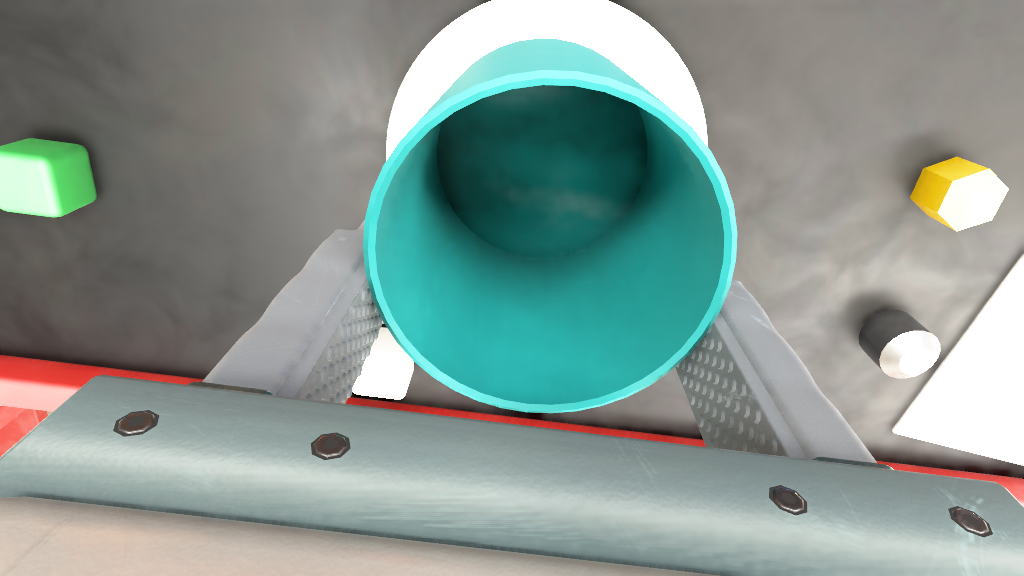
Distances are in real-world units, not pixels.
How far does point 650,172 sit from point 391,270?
11.1cm

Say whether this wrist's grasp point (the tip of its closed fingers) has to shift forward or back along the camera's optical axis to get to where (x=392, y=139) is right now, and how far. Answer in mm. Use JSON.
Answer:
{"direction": "forward", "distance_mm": 111}

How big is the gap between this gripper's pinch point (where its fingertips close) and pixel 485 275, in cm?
2.3

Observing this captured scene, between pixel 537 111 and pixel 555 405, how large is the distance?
0.370 ft

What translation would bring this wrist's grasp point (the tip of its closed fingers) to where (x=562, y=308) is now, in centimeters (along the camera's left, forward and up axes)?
(-0.9, -1.1, -2.6)

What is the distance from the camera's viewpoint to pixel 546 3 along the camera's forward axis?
28.5 cm

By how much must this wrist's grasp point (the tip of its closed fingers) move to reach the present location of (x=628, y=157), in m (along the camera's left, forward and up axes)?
(-0.036, 0.009, 0.031)

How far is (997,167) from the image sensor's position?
32.9 cm

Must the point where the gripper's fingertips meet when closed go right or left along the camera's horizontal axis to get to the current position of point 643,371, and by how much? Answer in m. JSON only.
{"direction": "right", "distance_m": 0.026}

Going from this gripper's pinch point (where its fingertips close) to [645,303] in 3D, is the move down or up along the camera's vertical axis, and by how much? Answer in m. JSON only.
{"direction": "down", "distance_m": 0.024}

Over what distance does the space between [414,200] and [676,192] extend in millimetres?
80

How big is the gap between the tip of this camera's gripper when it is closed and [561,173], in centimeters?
3.1

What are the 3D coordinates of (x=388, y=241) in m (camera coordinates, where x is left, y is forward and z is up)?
(0.031, 0.145, 0.012)

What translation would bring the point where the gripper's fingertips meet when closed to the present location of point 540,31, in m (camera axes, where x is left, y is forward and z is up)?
(-0.007, 0.085, 0.112)

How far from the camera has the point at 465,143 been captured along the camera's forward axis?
21.6 cm

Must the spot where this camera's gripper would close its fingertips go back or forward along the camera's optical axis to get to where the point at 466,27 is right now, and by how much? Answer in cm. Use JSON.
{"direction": "forward", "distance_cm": 8.4}

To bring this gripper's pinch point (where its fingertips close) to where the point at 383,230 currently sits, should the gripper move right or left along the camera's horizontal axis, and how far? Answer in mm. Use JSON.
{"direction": "left", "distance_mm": 39}

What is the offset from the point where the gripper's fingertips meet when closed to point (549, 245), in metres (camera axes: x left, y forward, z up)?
(-0.007, 0.027, -0.001)

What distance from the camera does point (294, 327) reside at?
0.113 meters

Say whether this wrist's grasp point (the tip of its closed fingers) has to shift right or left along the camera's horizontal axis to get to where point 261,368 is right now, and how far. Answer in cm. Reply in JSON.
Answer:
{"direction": "left", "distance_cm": 5.2}
